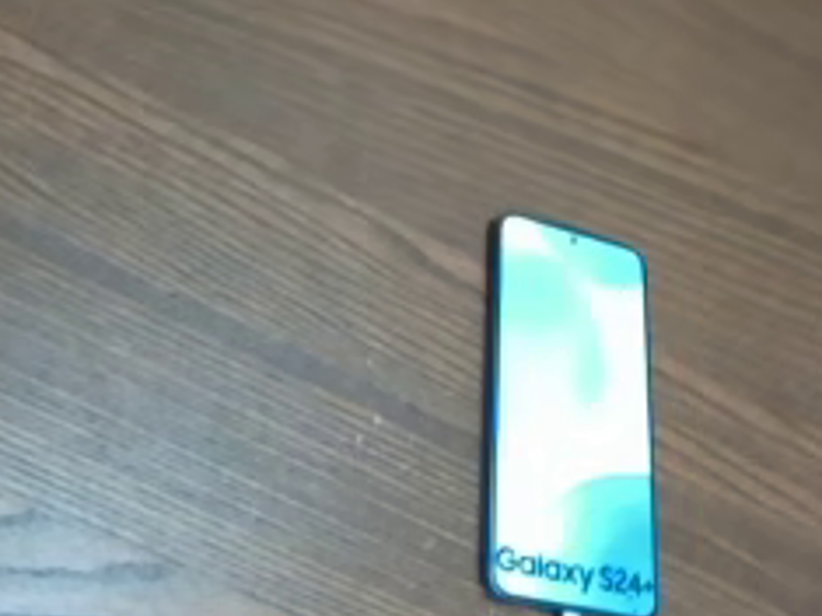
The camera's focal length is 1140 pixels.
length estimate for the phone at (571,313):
15.3 centimetres
